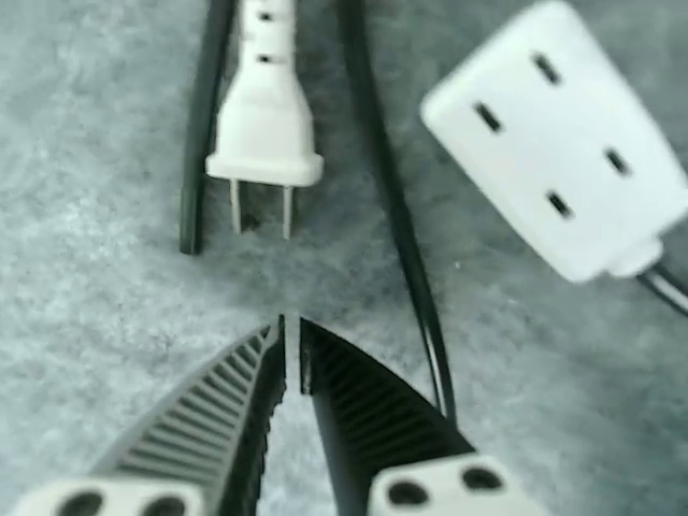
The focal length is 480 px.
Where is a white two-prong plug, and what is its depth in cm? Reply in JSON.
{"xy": [262, 133], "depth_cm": 10.0}
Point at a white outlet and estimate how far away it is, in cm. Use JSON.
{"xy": [560, 141], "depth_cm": 8.7}
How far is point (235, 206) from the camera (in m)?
0.111
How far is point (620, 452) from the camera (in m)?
0.127
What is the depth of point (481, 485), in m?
0.070
